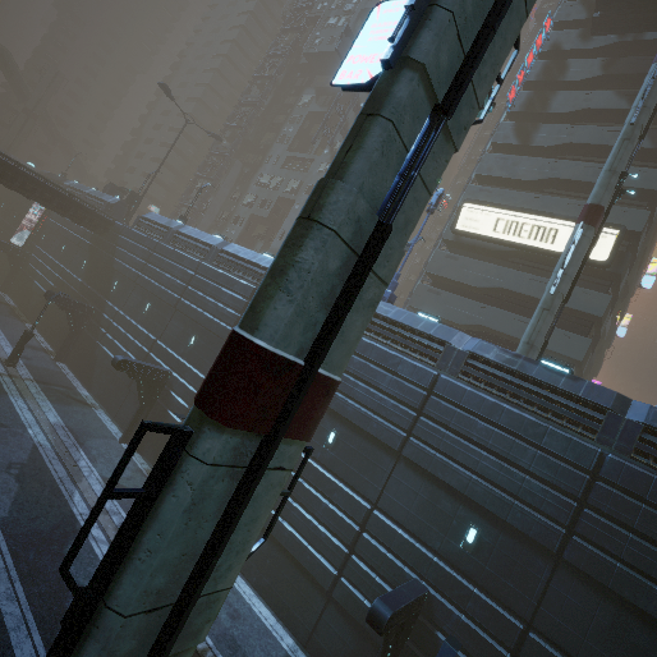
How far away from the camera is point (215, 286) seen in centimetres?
2584

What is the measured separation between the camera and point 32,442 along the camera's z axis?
1993cm

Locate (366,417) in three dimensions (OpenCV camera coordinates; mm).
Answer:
(1618, 3788, 18035)

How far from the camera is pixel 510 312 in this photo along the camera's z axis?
91.0ft

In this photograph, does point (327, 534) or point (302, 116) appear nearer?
point (327, 534)

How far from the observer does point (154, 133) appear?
69490 millimetres

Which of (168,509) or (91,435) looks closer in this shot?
(168,509)

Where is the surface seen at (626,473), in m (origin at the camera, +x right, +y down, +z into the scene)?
(9.26, 4.45, 13.17)

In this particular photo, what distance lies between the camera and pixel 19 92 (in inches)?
2461

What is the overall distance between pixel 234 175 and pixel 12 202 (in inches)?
1142

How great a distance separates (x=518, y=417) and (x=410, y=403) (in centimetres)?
404

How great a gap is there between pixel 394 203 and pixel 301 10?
64.1 metres

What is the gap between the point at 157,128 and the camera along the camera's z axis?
229 feet

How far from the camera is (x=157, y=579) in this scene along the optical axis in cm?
531

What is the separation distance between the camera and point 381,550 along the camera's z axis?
16103mm

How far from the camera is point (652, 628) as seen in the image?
12.1 meters

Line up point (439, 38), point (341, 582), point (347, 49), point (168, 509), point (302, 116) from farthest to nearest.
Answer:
point (302, 116), point (347, 49), point (341, 582), point (439, 38), point (168, 509)

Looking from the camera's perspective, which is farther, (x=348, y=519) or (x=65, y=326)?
(x=65, y=326)

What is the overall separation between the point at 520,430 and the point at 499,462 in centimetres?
138

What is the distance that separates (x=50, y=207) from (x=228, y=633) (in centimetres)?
3234

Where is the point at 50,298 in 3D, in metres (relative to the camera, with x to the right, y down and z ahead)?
(-18.52, -2.07, 26.84)

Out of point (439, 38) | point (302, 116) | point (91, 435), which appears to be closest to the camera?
point (439, 38)

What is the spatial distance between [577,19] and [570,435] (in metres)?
35.8
